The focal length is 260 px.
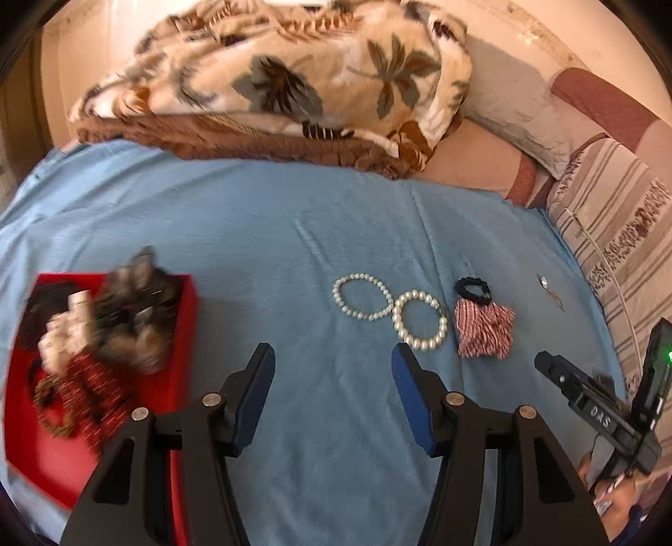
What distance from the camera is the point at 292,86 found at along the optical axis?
29.5 cm

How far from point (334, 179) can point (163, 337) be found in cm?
33.5

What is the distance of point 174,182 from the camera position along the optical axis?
0.32 metres

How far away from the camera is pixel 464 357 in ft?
0.82

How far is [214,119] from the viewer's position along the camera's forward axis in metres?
0.34

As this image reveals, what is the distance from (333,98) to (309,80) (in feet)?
0.15

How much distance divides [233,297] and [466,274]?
0.29m

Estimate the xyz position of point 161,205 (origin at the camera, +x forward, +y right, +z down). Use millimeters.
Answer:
(290, -239, -107)

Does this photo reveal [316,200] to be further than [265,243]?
Yes

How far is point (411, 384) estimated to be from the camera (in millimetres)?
87

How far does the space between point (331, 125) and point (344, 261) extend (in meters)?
0.24

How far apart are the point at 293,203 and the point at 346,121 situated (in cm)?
17.3

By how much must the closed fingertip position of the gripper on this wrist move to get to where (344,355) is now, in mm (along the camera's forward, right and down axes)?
(99, 10, 31)

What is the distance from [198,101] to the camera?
0.29m

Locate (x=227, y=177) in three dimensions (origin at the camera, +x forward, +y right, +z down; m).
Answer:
(0.351, -0.163, -0.162)

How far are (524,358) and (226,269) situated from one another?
0.38 m

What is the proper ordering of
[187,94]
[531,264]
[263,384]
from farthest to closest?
[531,264]
[187,94]
[263,384]

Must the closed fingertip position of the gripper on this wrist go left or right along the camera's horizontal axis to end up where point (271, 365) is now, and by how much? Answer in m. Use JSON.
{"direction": "left", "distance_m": 0.027}

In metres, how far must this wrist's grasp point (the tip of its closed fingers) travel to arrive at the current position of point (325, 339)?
0.11

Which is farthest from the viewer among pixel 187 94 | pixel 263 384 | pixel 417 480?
pixel 187 94

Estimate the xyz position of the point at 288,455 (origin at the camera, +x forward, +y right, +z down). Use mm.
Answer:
(167, -35, 134)

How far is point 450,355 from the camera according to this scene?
0.813 feet

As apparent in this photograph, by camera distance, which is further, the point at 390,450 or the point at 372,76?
the point at 372,76

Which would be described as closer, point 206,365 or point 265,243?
point 206,365

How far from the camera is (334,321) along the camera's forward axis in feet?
0.81

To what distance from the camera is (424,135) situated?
381mm

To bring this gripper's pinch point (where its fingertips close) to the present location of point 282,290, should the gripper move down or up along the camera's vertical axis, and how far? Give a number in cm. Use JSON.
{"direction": "up", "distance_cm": 2.7}
